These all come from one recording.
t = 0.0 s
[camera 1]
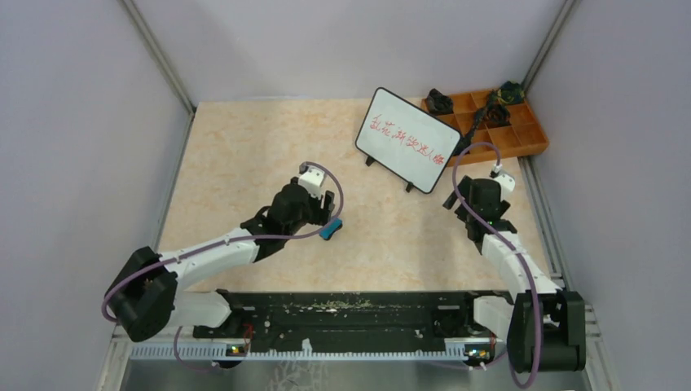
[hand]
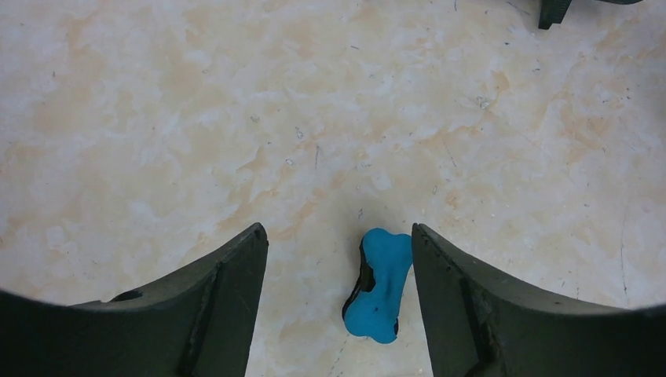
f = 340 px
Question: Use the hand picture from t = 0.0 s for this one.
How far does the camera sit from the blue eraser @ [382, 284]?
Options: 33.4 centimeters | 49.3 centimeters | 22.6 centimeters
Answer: 22.6 centimeters

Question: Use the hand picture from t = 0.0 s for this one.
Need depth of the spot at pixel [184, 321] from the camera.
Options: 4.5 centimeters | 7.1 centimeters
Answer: 7.1 centimeters

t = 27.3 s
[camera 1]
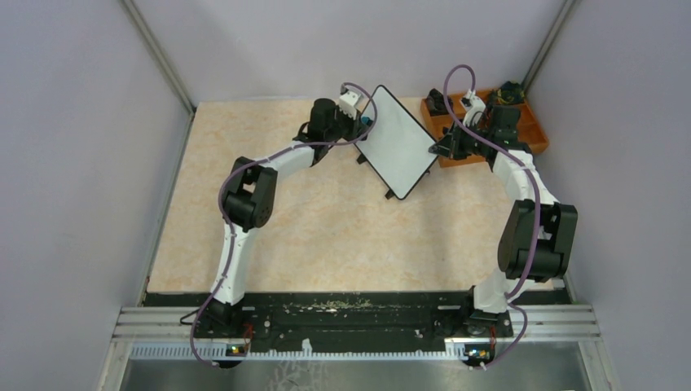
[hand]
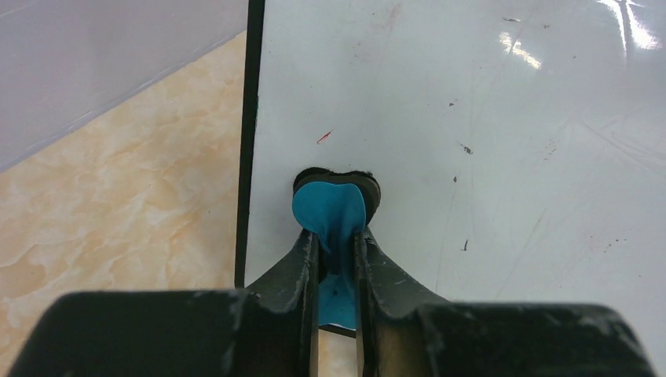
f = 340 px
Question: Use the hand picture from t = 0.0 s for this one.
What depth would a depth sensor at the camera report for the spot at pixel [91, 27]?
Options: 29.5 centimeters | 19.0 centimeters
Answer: 29.5 centimeters

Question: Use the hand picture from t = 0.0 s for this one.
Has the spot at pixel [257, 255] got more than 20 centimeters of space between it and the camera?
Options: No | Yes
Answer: No

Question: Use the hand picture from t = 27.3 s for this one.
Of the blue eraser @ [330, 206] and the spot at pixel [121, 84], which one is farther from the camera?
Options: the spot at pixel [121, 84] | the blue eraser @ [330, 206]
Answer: the spot at pixel [121, 84]

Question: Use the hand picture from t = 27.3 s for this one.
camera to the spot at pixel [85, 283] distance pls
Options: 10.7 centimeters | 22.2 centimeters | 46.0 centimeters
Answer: 22.2 centimeters

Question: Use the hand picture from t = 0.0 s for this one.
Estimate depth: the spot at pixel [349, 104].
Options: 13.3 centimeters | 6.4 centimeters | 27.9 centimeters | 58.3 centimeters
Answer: 27.9 centimeters

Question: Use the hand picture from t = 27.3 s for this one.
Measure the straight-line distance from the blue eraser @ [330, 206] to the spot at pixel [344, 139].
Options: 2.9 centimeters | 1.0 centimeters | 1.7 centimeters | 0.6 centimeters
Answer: 2.9 centimeters

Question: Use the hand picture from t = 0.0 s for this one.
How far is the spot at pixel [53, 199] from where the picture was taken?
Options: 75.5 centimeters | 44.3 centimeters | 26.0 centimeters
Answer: 26.0 centimeters

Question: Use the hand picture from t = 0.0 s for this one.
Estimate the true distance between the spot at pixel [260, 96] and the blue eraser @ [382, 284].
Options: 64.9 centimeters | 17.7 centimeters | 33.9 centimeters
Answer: 17.7 centimeters

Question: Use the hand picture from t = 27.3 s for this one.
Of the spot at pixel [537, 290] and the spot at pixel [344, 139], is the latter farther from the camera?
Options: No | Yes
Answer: No

